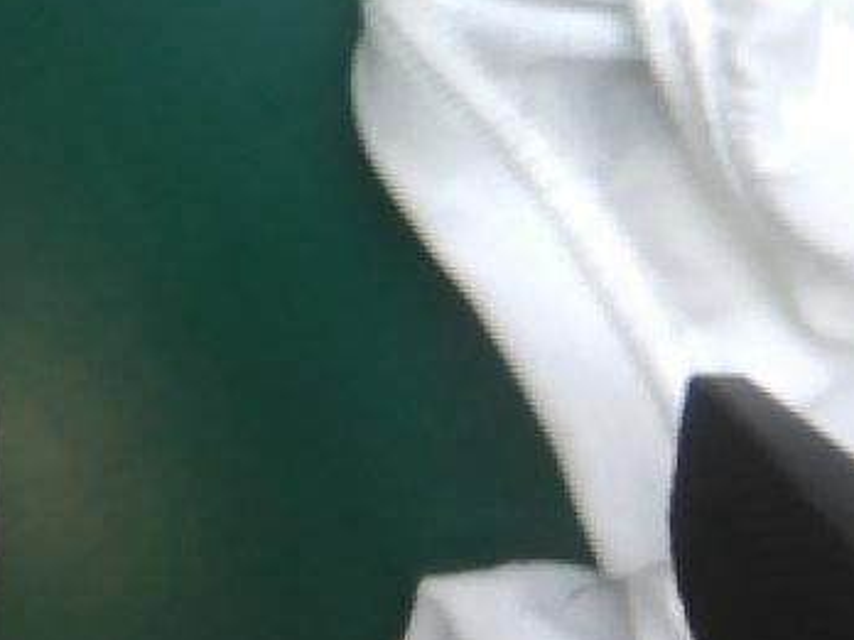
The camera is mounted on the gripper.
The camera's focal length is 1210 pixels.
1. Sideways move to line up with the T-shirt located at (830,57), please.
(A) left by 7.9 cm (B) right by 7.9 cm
(B)
